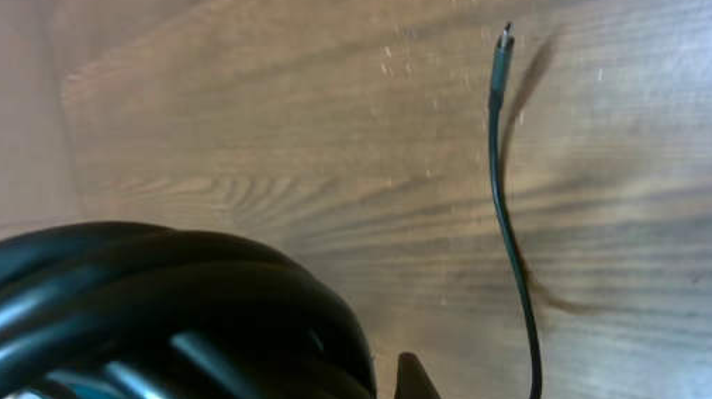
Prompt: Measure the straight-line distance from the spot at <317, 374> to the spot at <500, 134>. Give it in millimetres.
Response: 197 millimetres.

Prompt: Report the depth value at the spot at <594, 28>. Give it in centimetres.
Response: 20.1 centimetres.

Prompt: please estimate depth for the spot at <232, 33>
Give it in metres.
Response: 0.401 metres.

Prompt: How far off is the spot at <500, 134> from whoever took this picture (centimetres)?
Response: 24.2 centimetres.

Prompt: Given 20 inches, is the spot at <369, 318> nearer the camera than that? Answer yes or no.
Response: Yes.

